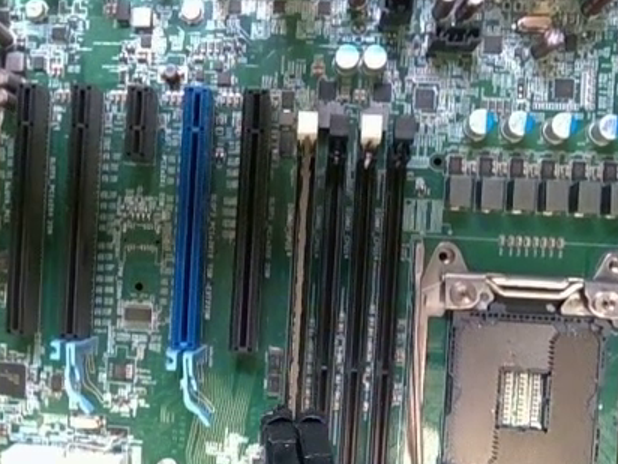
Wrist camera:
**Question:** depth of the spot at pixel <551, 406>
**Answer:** 20.5 centimetres

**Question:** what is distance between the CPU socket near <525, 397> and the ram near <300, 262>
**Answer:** 8.9 centimetres

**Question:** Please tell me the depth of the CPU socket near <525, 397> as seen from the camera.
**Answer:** 20.5 centimetres

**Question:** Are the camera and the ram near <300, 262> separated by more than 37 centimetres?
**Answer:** no

